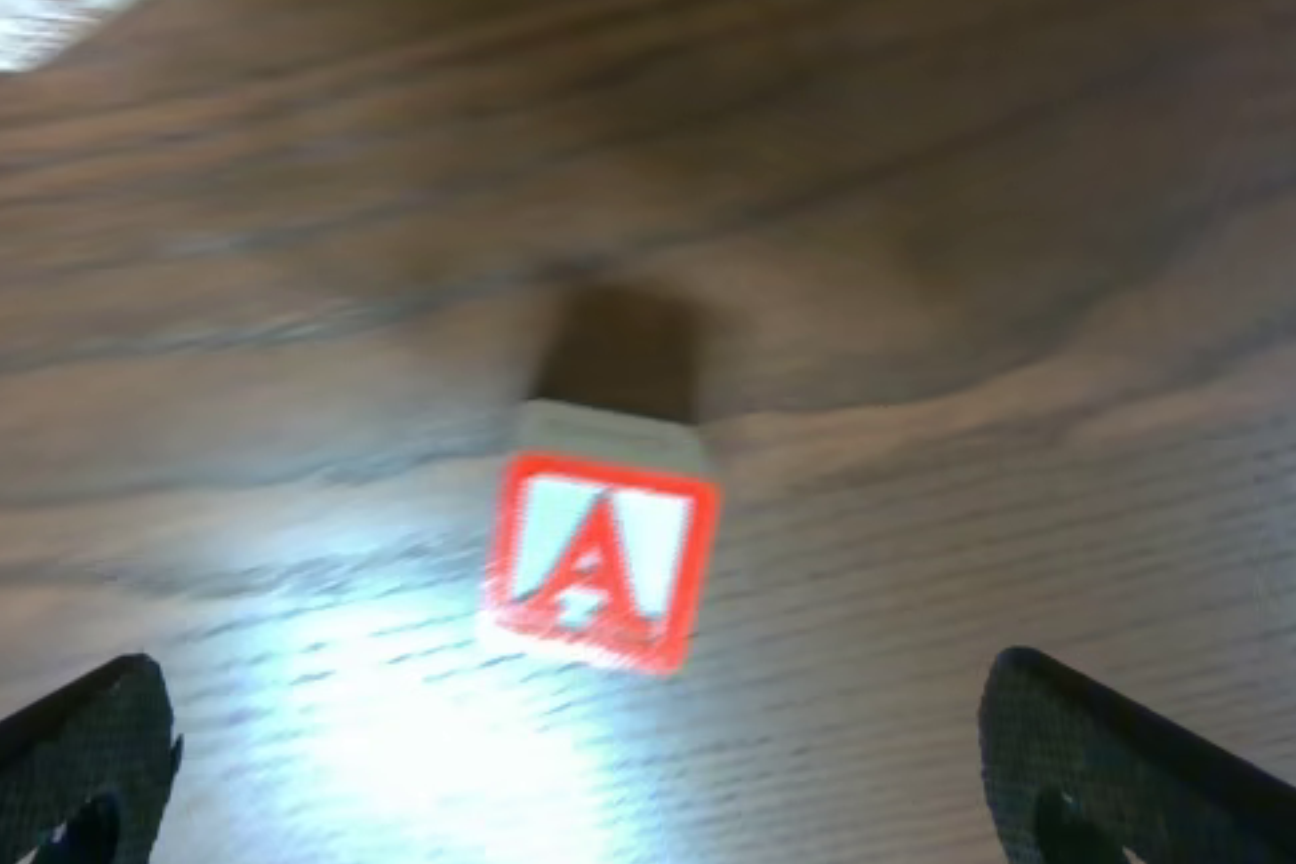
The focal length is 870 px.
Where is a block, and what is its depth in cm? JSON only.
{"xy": [609, 489], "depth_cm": 12.1}
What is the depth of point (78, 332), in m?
0.15
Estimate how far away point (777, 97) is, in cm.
13.7
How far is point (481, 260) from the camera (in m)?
0.14
